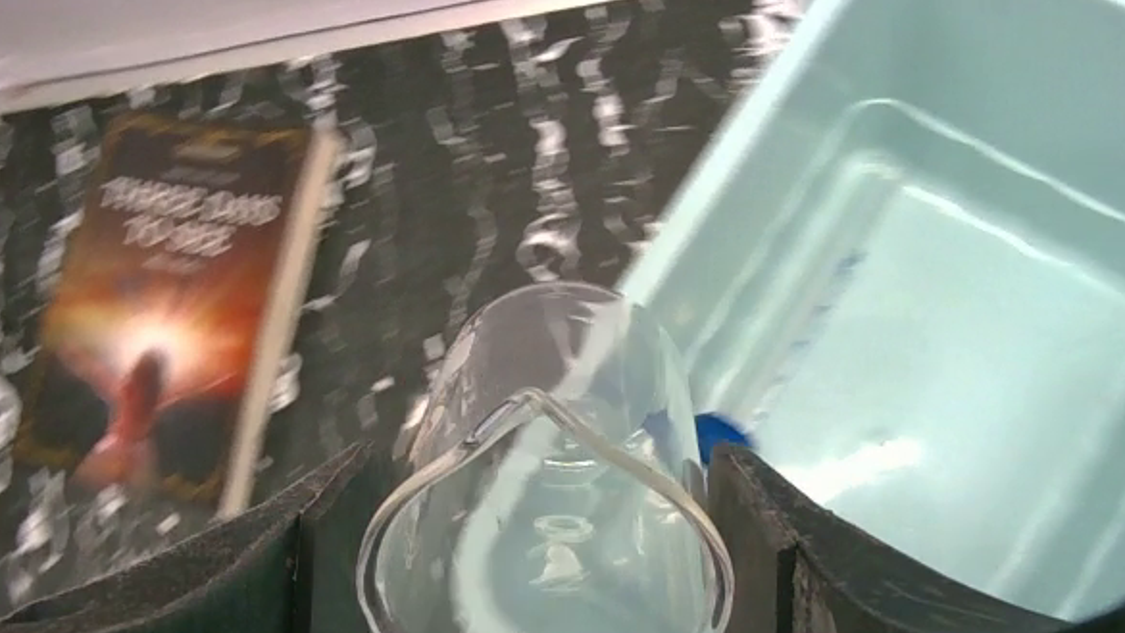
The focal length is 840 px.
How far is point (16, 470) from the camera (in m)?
0.455
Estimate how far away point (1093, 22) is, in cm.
27.2
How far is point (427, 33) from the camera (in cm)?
46.4
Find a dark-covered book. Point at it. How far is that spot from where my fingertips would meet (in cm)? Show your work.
Where the fingertips would meet: pixel (547, 461), depth ≈ 14.9 cm
Dark-covered book: pixel (168, 324), depth ≈ 44.4 cm
Ahead = object depth − fingertip depth = 44.4 − 14.9 = 29.5 cm
Right of the fingertips ≈ -21.9 cm
Down from the fingertips ≈ -3.8 cm
Distance = √(ahead² + right² + down²) = √(29.5² + (-21.9)² + (-3.8)²) = 36.9 cm
